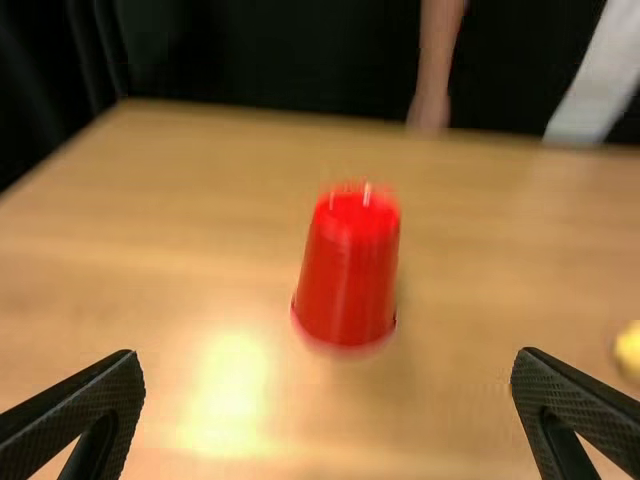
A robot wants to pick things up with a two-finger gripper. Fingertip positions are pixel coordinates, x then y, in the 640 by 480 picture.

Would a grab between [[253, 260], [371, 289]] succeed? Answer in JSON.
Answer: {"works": false, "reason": "slips"}

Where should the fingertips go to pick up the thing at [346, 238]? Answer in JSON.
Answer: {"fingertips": [[294, 246], [409, 263]]}

